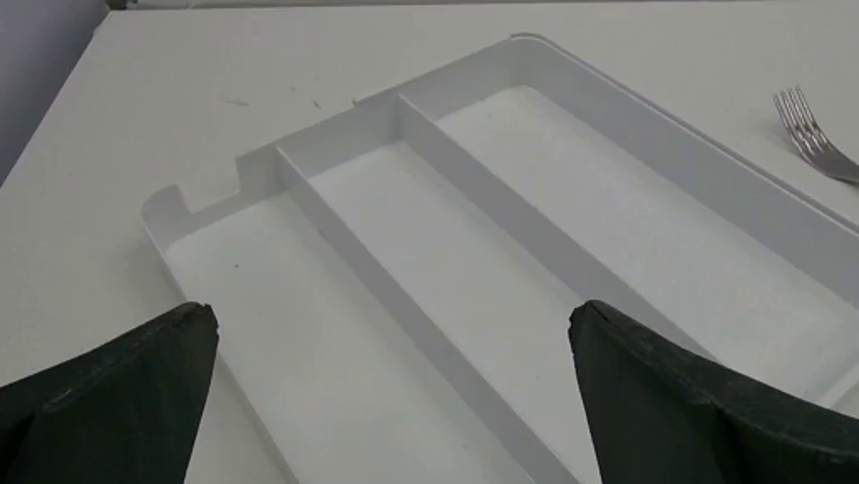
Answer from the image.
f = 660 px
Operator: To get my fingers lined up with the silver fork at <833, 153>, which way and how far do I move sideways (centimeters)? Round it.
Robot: right: 25 cm
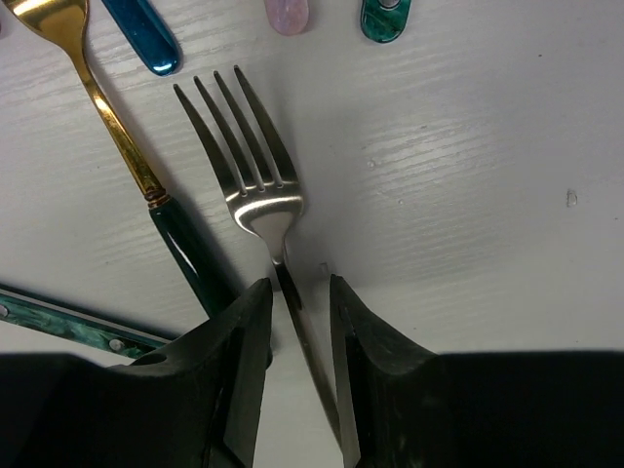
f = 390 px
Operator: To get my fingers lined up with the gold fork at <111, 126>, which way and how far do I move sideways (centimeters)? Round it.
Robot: left: 6 cm
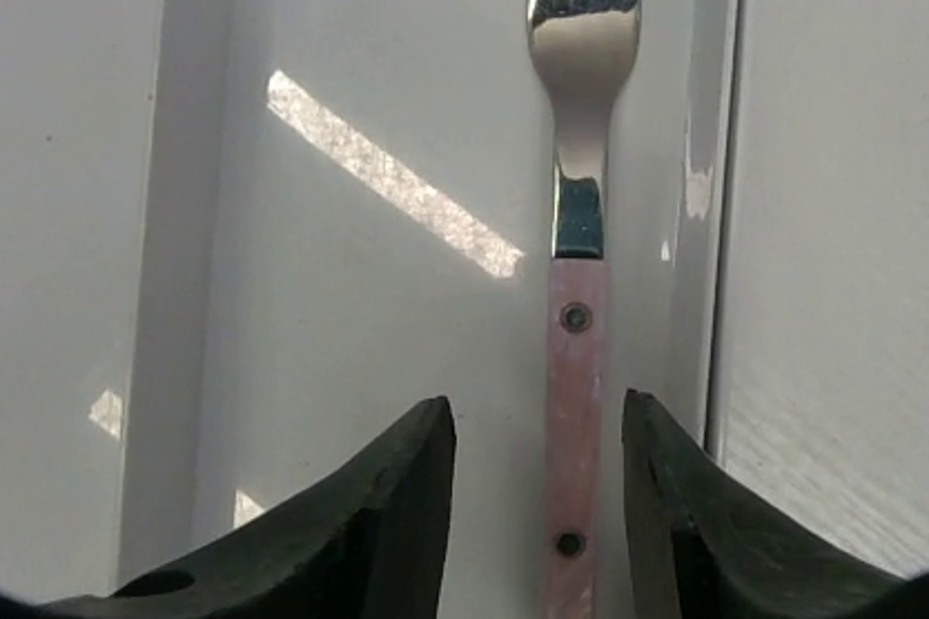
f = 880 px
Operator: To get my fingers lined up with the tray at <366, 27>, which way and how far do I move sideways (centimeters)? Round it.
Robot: left: 4 cm
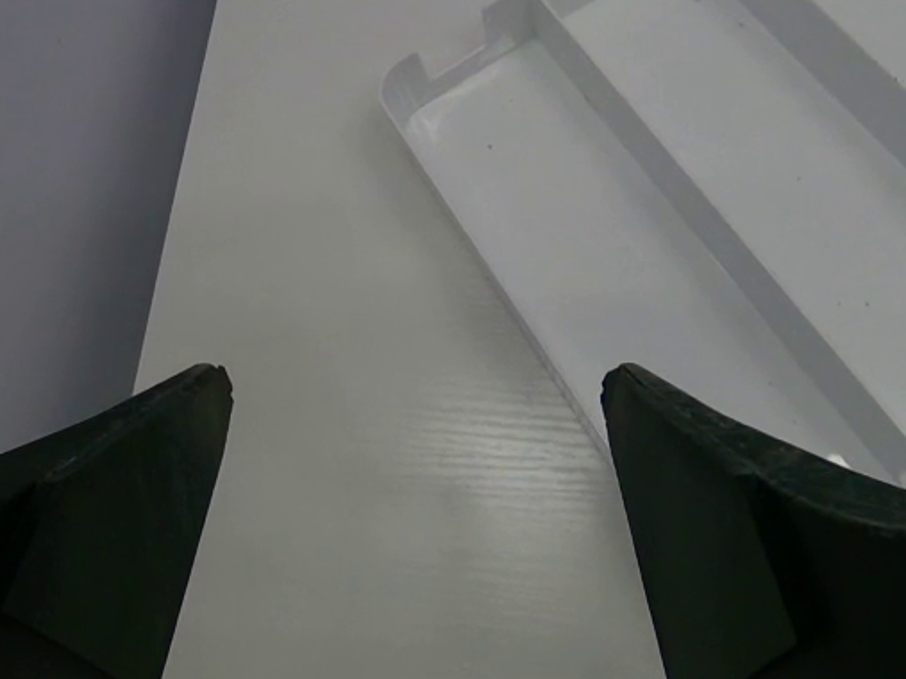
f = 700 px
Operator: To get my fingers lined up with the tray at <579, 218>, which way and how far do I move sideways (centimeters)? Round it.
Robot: right: 6 cm
